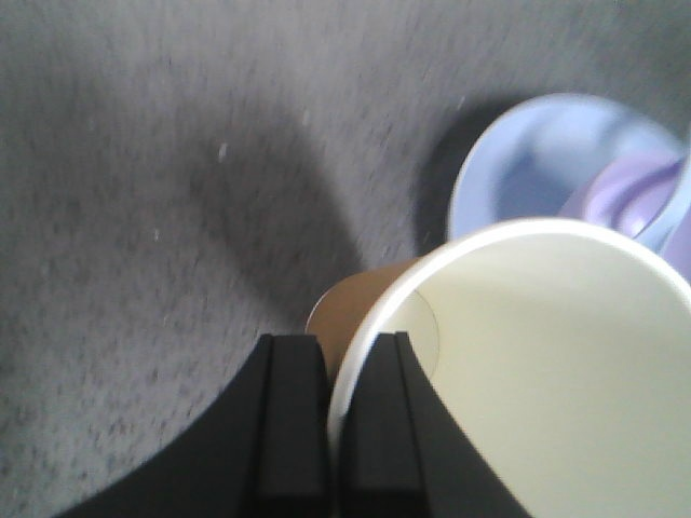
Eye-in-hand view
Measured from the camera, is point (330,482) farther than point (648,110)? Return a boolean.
False
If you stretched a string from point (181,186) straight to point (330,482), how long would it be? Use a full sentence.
The direct distance between point (181,186) and point (330,482) works out to 0.228 m.
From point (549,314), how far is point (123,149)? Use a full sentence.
The actual distance between point (549,314) and point (123,149) is close to 0.218 m.
